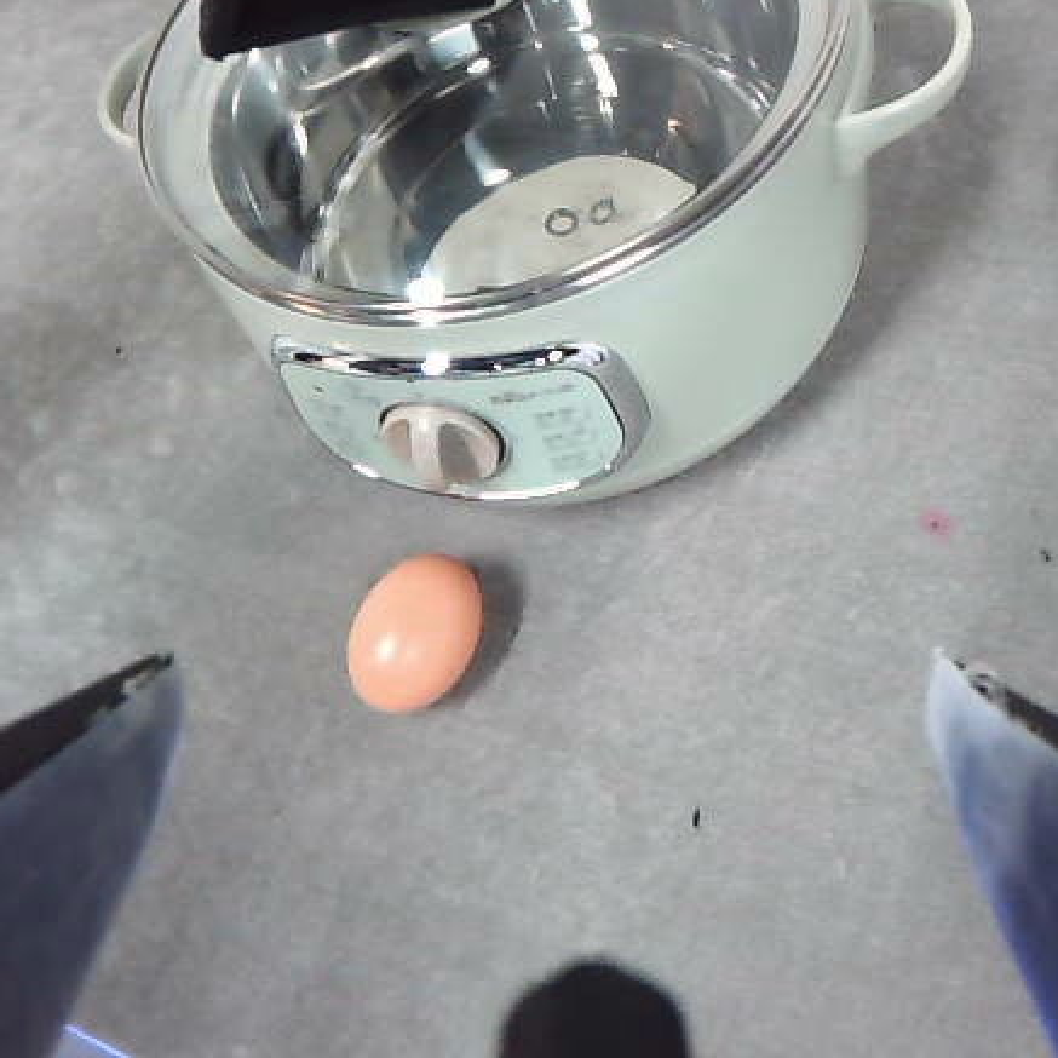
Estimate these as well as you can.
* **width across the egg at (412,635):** 4.6 cm.
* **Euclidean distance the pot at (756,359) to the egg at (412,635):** 14.9 cm.
